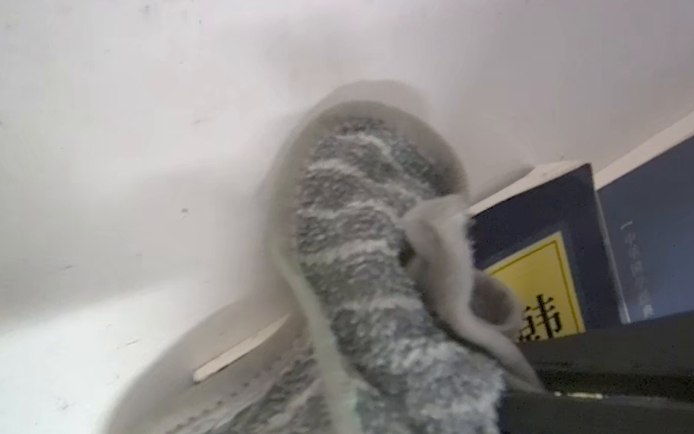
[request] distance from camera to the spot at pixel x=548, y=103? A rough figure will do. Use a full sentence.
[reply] In this image, the depth of the spot at pixel x=548, y=103 is roughly 0.18 meters.
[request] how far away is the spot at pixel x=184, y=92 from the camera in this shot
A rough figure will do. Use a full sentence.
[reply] The estimated depth of the spot at pixel x=184, y=92 from the camera is 0.12 meters.
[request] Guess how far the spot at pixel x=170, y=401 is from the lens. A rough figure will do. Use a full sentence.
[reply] Measured from the camera, the spot at pixel x=170, y=401 is 0.13 meters away.
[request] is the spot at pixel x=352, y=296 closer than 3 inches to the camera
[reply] nope
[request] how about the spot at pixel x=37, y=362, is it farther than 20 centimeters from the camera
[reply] nope
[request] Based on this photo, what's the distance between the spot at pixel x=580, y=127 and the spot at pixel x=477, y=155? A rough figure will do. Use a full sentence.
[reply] The spot at pixel x=580, y=127 and the spot at pixel x=477, y=155 sit about 0.04 meters from each other.
